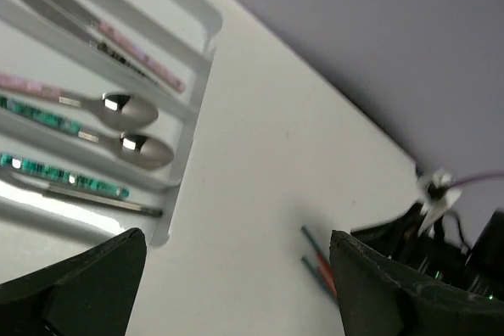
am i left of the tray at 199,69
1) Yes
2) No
2
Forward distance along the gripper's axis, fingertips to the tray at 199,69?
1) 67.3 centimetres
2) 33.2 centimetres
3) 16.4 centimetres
2
